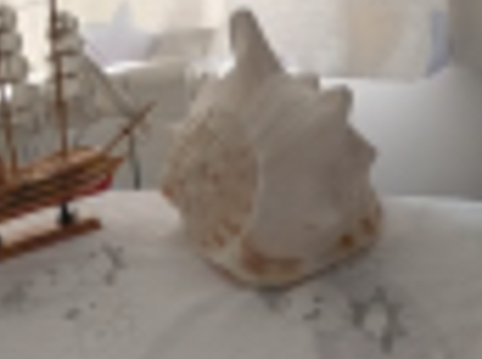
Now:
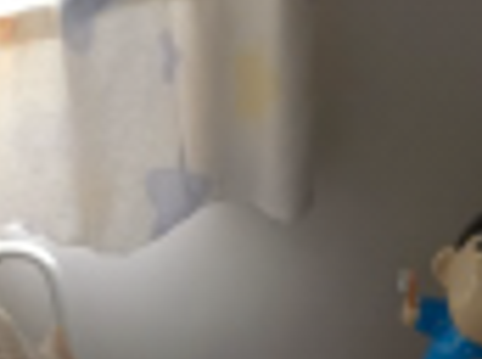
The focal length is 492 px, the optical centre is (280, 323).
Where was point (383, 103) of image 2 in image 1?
out of view
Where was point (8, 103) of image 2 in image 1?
out of view
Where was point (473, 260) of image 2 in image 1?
out of view
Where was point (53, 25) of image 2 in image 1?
out of view
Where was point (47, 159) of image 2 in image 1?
out of view
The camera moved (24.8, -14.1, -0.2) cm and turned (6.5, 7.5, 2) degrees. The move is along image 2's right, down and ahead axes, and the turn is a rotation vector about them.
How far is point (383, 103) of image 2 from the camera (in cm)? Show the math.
Same point in image 1: out of view, so can't triangulate
Depth ≈ 61.2 cm
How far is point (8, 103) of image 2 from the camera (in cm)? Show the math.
Same point in image 1: out of view, so can't triangulate
Depth ≈ 48.2 cm
